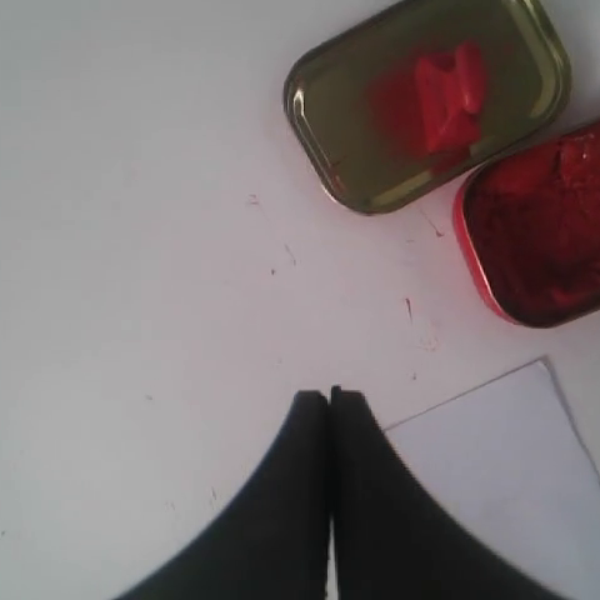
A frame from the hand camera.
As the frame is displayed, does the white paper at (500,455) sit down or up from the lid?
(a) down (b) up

(a) down

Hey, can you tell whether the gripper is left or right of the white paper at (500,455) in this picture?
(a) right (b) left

(b) left

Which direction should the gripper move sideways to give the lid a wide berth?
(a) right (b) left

(b) left

